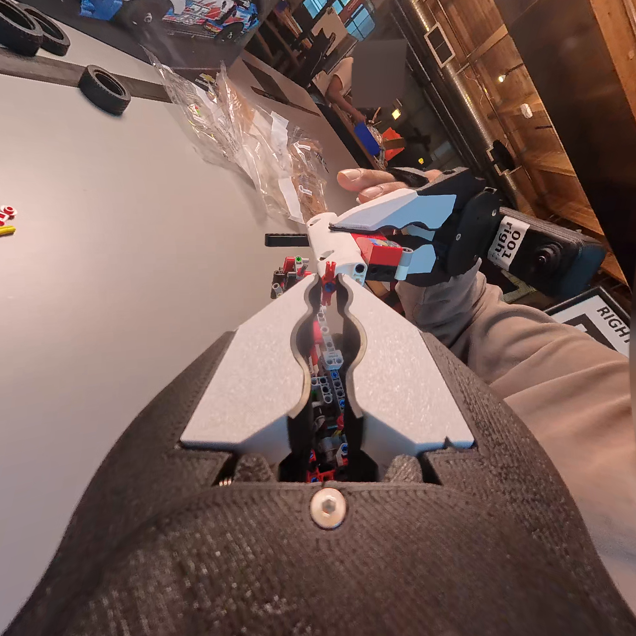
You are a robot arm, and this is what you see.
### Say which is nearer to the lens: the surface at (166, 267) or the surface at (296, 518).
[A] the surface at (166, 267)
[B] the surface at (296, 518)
[B] the surface at (296, 518)

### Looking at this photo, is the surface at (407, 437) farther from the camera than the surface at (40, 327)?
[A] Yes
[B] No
[B] No

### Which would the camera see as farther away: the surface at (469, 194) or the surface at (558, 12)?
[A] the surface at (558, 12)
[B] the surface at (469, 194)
[A] the surface at (558, 12)

